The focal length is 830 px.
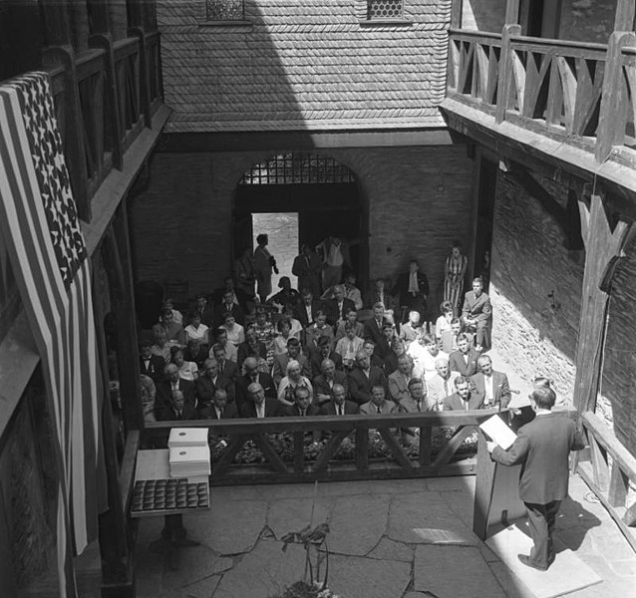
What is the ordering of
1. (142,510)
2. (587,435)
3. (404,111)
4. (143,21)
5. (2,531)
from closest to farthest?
1. (2,531)
2. (142,510)
3. (587,435)
4. (143,21)
5. (404,111)

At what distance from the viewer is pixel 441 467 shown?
8.98m

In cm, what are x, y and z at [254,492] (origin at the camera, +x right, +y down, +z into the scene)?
(-66, 203, 875)

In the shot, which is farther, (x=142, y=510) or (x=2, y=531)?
(x=142, y=510)

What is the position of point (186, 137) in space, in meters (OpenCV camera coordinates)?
(-1.87, -2.31, 11.90)

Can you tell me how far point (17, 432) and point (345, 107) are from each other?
7.66 m

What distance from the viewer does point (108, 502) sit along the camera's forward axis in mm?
6230

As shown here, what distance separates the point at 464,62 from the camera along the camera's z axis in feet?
36.4

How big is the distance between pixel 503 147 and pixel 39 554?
6627 mm

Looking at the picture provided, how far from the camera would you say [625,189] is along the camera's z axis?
6.89 m

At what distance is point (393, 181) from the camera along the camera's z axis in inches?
575

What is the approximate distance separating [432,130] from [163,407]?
19.1 ft

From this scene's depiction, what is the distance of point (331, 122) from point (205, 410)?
16.4 ft

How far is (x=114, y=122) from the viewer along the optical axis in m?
6.76

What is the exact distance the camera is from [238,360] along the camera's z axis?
34.0 ft

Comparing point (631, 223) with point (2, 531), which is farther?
point (631, 223)

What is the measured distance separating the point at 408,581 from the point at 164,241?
8970mm

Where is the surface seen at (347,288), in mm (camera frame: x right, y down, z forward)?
(463, -165, 13156)

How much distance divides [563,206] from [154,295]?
271 inches

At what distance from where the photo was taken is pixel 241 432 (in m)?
8.60

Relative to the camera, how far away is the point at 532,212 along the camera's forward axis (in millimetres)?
11562

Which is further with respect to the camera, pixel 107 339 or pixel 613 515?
pixel 107 339

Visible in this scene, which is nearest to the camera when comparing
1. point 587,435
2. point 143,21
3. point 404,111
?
point 587,435
